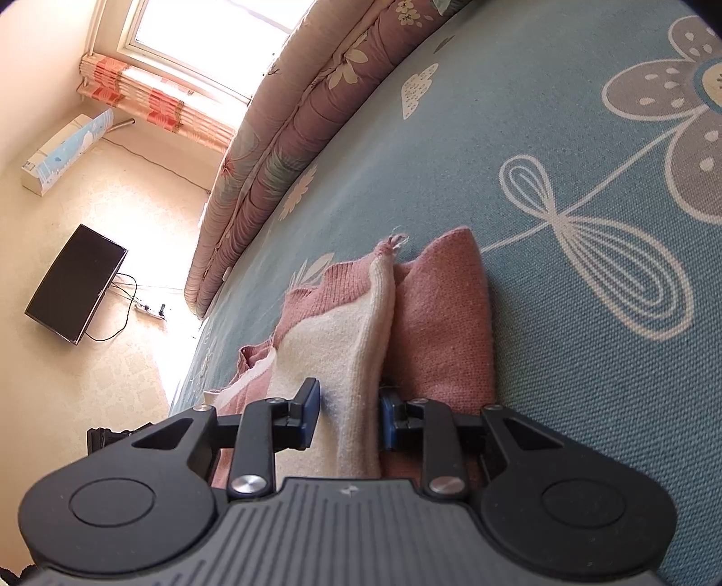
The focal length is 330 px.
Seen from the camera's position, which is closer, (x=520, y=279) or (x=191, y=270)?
(x=520, y=279)

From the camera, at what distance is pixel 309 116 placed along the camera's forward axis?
66.8cm

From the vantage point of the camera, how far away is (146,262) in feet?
6.59

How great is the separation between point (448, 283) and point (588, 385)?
69mm

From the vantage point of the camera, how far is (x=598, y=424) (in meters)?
0.07

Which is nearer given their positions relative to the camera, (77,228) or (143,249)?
(77,228)

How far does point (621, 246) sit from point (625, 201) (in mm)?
21

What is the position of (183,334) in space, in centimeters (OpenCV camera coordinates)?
(-107.8, 16.1, 200.4)

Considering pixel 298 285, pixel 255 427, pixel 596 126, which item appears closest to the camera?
pixel 255 427

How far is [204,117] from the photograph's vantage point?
6.817 ft

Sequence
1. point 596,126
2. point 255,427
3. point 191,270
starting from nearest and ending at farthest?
1. point 255,427
2. point 596,126
3. point 191,270

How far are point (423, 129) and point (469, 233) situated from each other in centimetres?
19.2

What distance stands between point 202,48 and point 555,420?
292.3 centimetres

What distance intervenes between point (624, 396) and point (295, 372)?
0.15 metres

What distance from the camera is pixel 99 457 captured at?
0.05 metres

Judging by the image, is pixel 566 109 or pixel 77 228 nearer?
pixel 566 109

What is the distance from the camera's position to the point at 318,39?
525mm

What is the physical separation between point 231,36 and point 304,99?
2.01 m

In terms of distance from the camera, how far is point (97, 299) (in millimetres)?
1624

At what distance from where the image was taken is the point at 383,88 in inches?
19.67

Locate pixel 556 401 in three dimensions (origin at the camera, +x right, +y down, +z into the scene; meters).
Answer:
(0.067, 0.030, 0.090)

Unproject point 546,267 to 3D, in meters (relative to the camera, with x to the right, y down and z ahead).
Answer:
(0.077, -0.017, 0.115)

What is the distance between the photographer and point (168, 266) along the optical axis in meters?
2.10
